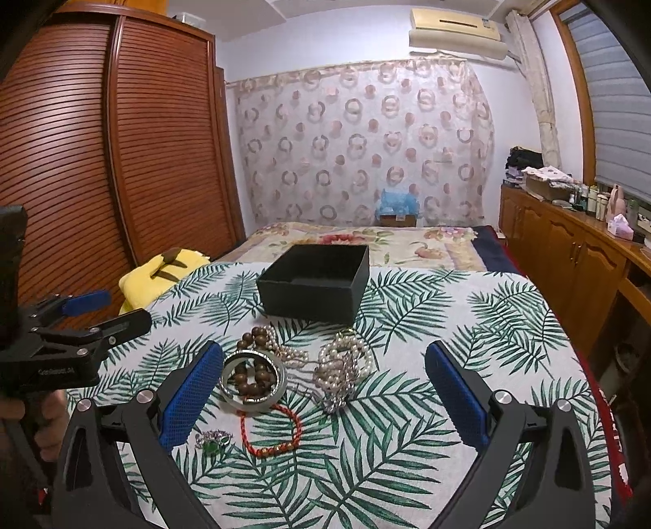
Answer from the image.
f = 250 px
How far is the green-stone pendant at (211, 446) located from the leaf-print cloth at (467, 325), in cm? 31.2
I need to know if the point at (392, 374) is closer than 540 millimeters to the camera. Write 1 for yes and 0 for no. 1
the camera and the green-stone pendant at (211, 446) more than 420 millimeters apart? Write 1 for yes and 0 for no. 0
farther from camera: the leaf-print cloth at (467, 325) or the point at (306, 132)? point at (306, 132)
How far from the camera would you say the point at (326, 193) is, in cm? 217.9
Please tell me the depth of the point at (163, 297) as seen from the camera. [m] 0.422
